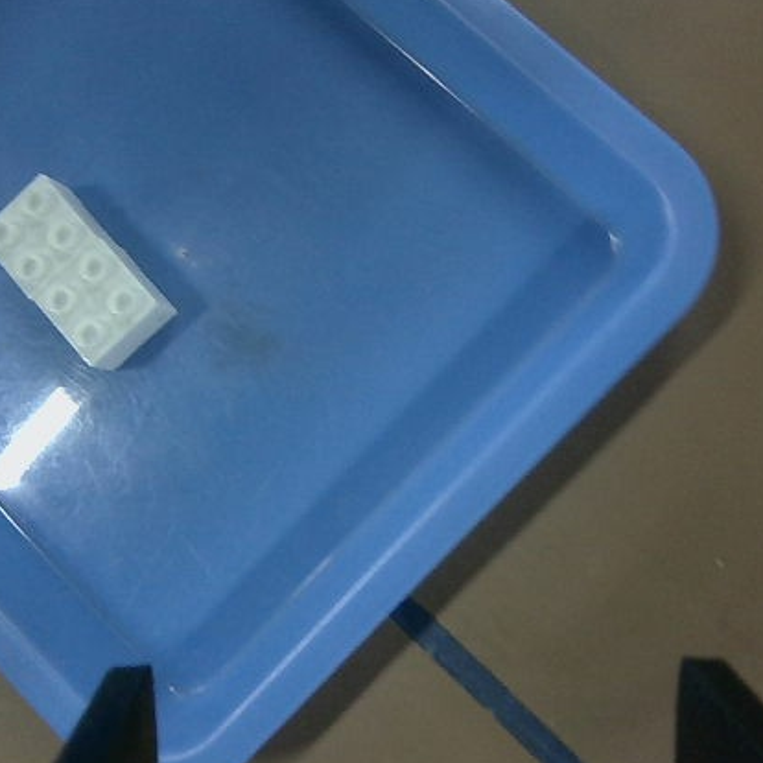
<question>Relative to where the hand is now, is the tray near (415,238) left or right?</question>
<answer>Right.</answer>
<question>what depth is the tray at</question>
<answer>29.6 centimeters.</answer>
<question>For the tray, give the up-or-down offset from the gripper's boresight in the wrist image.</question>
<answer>Up: 9.2 centimeters.</answer>
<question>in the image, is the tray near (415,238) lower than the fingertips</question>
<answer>No.</answer>
